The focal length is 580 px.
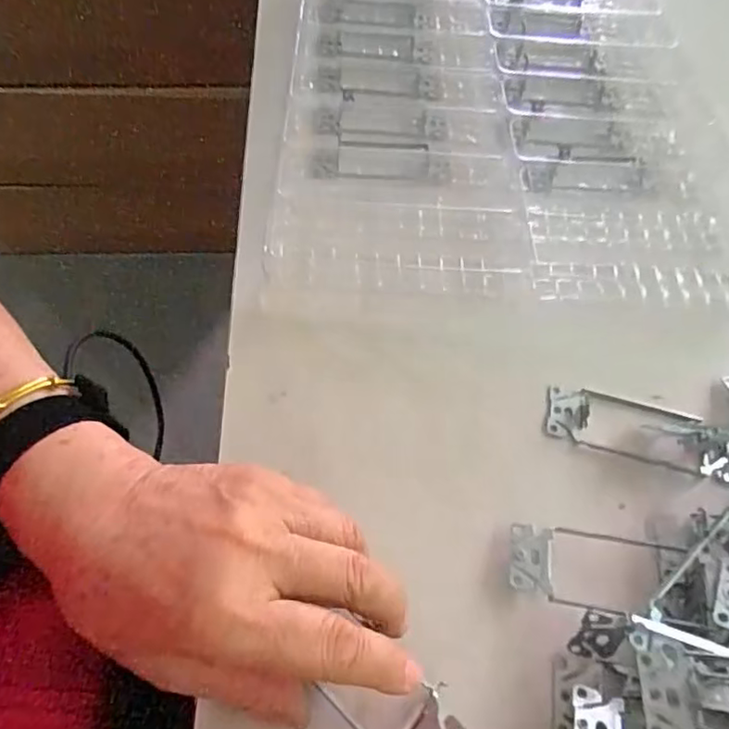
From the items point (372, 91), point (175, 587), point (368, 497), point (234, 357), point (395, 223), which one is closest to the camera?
point (175, 587)

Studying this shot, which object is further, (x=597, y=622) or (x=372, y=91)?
(x=372, y=91)

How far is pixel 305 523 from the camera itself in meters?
0.248

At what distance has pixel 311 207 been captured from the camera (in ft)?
1.357

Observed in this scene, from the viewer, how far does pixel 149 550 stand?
226 mm

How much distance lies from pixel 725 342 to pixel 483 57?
0.952 ft

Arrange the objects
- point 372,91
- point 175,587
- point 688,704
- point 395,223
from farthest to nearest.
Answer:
point 372,91 → point 395,223 → point 688,704 → point 175,587

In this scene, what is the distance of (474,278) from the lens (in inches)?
15.13

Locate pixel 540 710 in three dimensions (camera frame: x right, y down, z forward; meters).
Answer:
(0.078, 0.153, 0.279)

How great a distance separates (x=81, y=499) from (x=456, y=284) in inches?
9.88

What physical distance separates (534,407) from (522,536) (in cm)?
7.8

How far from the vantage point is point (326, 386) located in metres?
0.347

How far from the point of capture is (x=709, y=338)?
1.237 feet

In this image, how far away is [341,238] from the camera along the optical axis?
0.400 metres

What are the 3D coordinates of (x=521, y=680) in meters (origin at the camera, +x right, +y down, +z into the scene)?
(0.072, 0.144, 0.285)

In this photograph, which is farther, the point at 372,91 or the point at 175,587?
the point at 372,91

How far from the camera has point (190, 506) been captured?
23.8 centimetres

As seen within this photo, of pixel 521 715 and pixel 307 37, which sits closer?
pixel 521 715

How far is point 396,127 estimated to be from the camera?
0.454m

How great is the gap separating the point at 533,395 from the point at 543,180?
182mm

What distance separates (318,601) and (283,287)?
20.6 cm

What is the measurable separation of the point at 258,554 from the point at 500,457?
0.525 feet

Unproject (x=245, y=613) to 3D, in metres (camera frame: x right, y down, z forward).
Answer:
(-0.043, 0.088, 0.216)
